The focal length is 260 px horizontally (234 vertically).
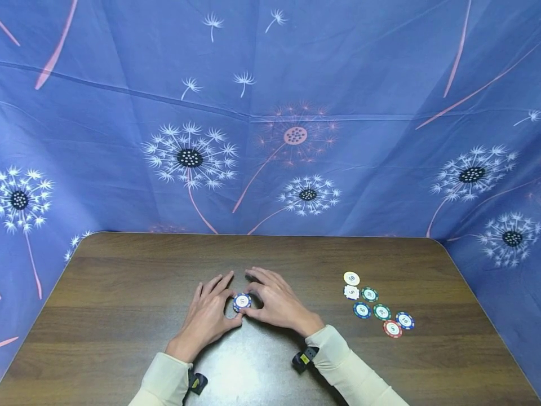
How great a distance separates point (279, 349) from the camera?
540mm

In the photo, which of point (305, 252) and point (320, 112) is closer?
point (320, 112)

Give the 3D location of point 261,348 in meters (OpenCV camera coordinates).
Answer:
(-0.019, 0.330, 0.534)

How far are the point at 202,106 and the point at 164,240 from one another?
43.2cm

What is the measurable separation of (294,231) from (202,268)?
0.878 feet

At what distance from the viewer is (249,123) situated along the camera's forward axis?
1.486 feet

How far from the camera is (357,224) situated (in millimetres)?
726

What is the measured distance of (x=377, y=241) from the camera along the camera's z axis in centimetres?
77.9

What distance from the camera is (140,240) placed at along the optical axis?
2.302ft

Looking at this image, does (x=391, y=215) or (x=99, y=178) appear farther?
(x=391, y=215)

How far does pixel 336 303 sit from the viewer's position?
62.0 cm

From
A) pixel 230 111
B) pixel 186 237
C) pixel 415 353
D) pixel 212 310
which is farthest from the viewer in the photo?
pixel 186 237

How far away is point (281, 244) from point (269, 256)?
0.187ft

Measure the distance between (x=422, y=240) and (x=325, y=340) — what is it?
1.713 feet

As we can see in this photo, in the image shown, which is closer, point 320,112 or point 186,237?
point 320,112

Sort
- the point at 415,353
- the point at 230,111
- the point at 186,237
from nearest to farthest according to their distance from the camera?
the point at 230,111, the point at 415,353, the point at 186,237

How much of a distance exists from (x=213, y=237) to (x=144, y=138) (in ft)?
1.16

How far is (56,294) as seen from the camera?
0.56 m

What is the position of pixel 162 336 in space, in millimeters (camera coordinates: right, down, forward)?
(-223, 305, 531)

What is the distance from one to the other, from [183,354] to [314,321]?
0.23 metres

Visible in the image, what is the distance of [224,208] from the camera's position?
0.64 m

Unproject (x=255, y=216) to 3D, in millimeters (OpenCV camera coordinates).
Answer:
(-40, 39, 674)

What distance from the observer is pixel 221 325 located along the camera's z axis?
19.59 inches
